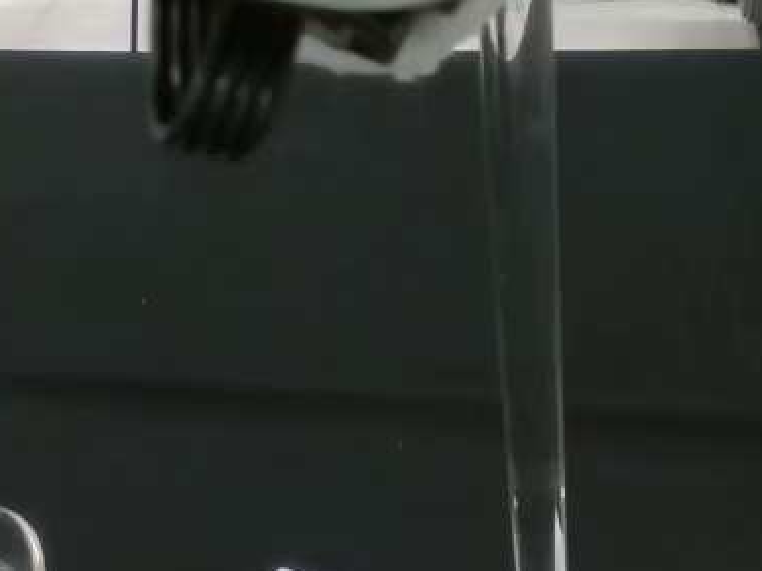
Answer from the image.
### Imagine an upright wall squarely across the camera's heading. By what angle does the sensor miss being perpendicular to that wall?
53 degrees.

